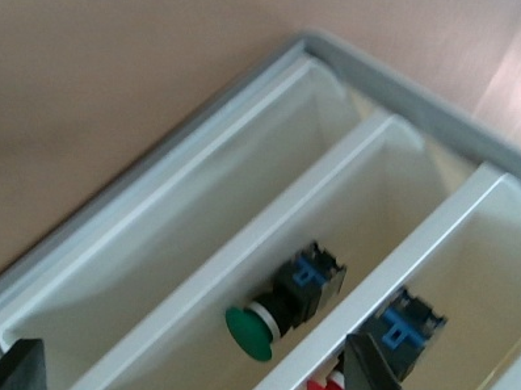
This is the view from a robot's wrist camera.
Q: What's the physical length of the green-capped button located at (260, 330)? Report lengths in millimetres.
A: roughly 39 mm
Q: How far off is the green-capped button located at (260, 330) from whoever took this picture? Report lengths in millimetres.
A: roughly 301 mm
